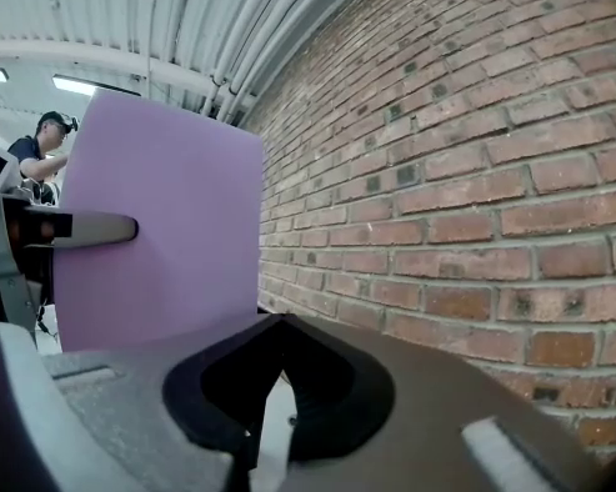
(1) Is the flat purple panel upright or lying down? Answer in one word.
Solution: Upright
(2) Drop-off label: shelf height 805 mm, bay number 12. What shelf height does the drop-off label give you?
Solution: 805 mm
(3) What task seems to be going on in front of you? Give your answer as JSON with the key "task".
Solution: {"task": "holding up a flat purple panel near a wall"}
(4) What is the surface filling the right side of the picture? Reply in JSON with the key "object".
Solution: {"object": "brick wall"}
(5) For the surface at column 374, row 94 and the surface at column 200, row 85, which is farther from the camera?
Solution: The surface at column 200, row 85.
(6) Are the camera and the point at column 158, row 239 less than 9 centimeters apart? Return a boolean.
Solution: False
